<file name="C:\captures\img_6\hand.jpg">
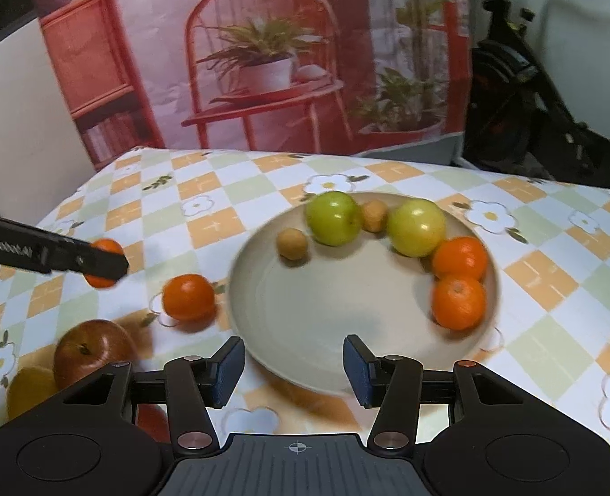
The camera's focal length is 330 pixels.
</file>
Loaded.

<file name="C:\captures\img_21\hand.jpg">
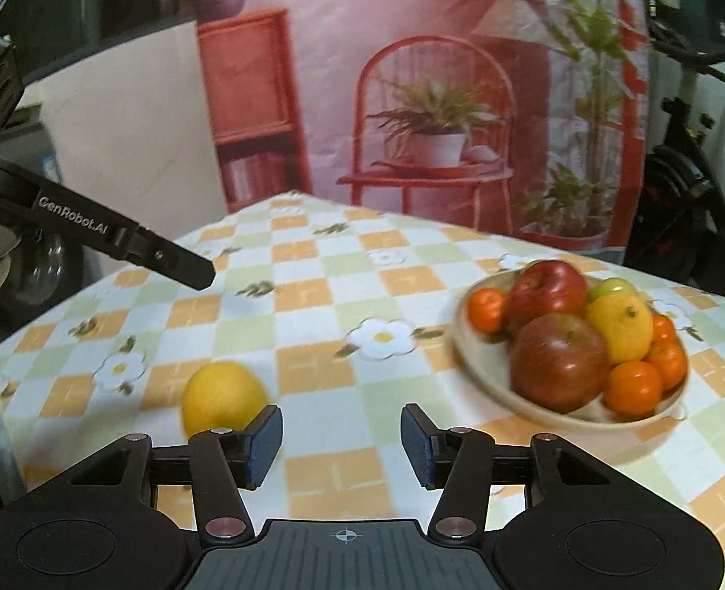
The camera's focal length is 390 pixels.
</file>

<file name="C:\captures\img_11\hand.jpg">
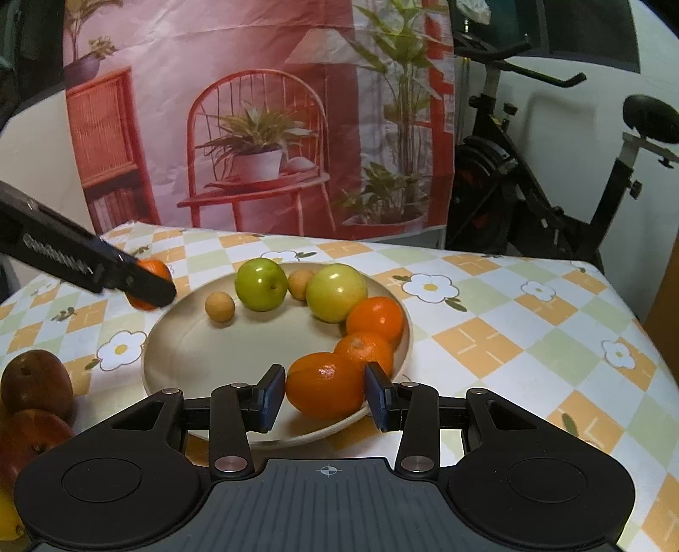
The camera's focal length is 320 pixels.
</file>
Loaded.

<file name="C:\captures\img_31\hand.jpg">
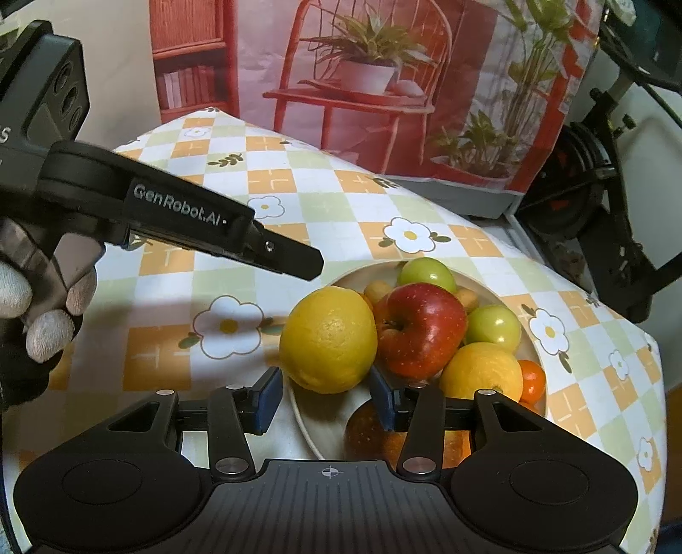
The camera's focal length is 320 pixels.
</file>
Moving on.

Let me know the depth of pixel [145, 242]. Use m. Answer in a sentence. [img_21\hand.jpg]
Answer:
I'd estimate 0.163 m.
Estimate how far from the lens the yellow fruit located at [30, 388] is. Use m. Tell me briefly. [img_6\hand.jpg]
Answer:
Maybe 0.149 m.
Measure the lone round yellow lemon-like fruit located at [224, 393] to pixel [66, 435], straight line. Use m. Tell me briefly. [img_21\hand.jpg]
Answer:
Around 0.163 m, point to point.
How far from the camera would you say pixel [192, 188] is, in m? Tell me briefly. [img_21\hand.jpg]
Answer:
Maybe 1.145 m.
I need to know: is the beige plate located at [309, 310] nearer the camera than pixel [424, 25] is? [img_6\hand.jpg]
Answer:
Yes.
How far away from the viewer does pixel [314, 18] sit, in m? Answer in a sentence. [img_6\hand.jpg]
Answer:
It's roughly 0.742 m from the lens.
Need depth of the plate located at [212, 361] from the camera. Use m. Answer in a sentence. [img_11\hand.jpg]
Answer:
The depth is 0.225 m.
